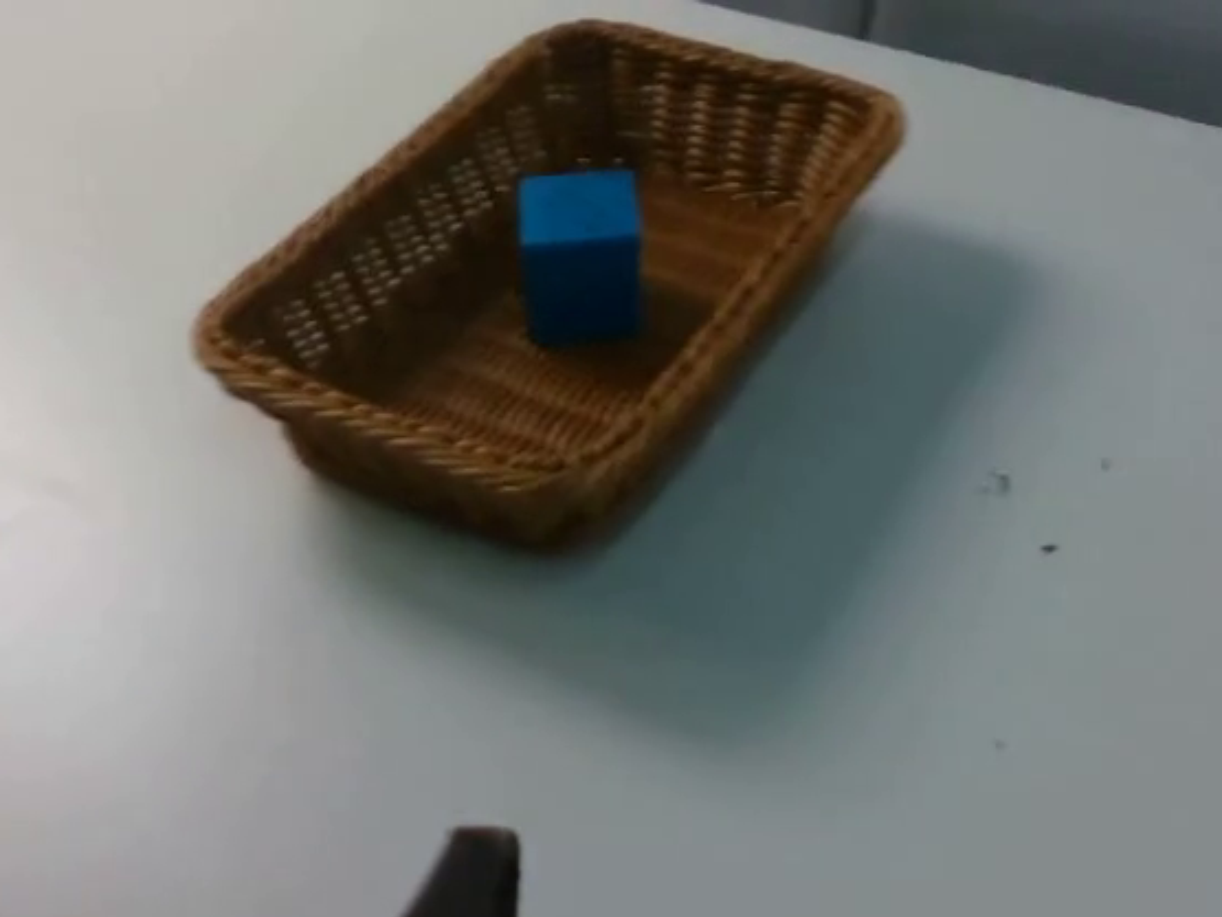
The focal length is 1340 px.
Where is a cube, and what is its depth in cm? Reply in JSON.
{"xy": [579, 251], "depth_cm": 54.7}
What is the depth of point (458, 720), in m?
0.466
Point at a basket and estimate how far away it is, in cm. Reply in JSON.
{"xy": [431, 440], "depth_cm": 46.5}
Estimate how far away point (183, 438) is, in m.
0.572
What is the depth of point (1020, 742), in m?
0.446
